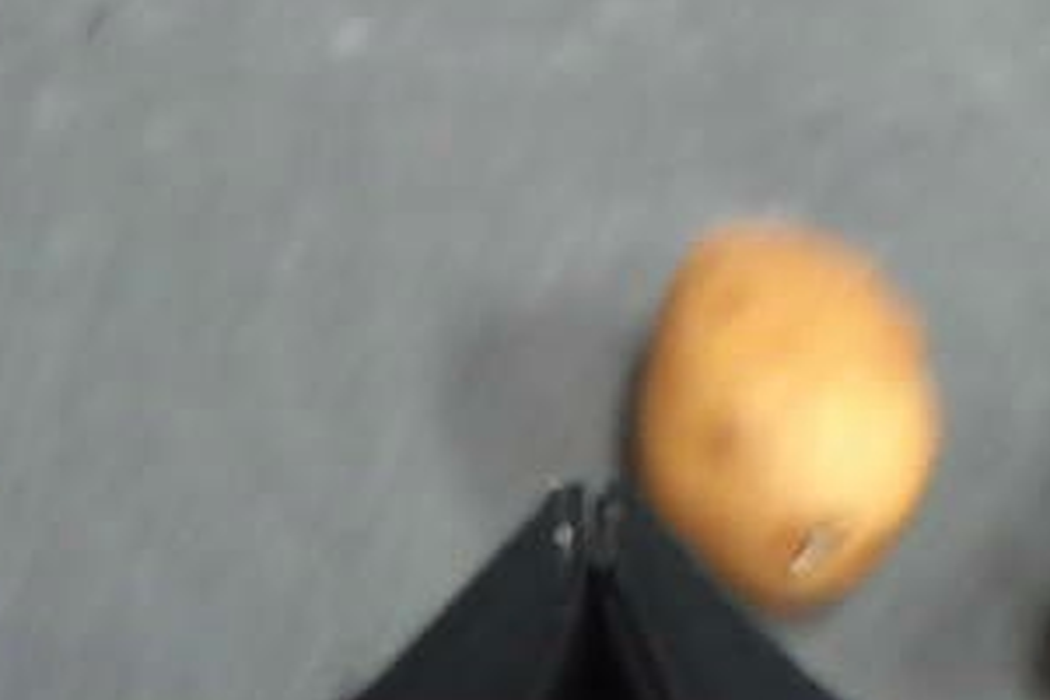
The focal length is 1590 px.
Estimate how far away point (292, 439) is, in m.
0.341
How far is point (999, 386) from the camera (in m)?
0.420
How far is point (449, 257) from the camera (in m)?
0.414
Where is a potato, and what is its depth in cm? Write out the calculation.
Position in the image: (785, 421)
Edge pixels: (652, 348), (921, 482)
Apparent size = √((921 − 652)² + (482 − 348)²) = 301 px
Real size ≈ 6.2 cm
Depth = focal length × real size / apparent size = 1590 × 6.2 / 301 = 32.8 cm
